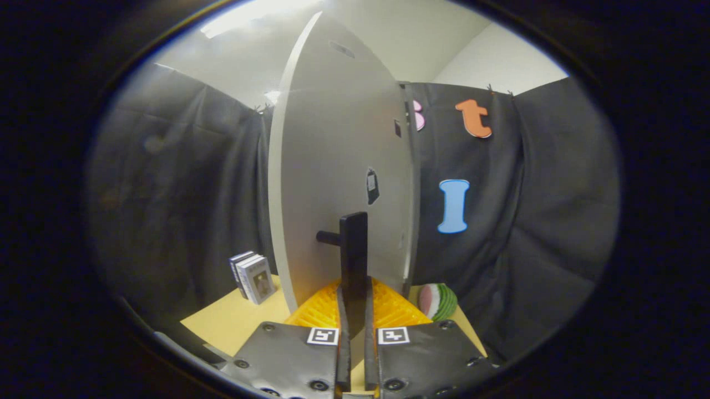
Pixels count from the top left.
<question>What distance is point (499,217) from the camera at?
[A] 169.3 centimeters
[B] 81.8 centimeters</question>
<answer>[B]</answer>
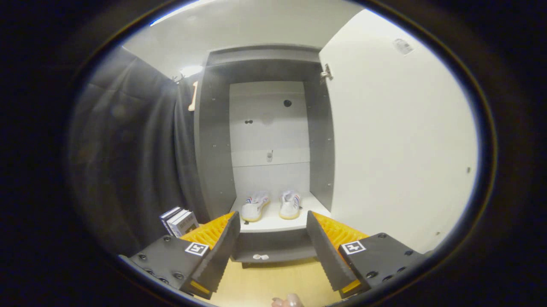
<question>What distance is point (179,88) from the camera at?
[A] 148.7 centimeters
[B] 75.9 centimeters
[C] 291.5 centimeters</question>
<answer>[B]</answer>
